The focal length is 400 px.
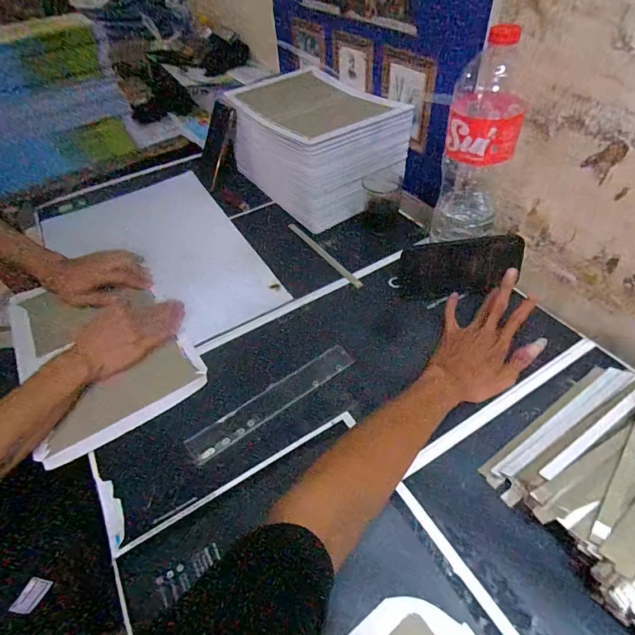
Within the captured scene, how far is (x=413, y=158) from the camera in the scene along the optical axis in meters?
0.736

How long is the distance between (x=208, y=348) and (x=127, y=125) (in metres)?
0.593

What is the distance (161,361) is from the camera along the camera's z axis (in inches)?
22.77

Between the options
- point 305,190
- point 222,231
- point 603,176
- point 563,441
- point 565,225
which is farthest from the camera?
point 222,231

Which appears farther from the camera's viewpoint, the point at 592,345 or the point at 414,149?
the point at 414,149

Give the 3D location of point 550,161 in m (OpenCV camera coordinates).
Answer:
(0.310, -0.206, 0.535)

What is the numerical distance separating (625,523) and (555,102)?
0.466 m

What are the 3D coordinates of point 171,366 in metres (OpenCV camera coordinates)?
(-0.215, 0.072, 0.594)

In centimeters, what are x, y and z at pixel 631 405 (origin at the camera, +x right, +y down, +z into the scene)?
(33.3, 9.3, 42.9)

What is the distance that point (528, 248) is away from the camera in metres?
0.622

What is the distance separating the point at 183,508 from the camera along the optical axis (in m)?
0.430

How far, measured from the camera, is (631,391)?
444mm

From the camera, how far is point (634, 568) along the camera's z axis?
0.325 metres

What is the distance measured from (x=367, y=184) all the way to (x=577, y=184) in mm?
303

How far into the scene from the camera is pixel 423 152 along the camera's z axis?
71.6cm

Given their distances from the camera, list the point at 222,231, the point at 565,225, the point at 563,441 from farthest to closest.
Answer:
the point at 222,231 > the point at 565,225 > the point at 563,441

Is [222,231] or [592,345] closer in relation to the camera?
[592,345]

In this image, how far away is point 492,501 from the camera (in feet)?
1.341

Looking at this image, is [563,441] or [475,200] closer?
[563,441]

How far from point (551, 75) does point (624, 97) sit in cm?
8.6

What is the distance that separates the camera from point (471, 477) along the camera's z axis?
0.425 meters

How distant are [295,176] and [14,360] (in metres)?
0.503

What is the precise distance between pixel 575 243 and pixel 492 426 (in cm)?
29.8
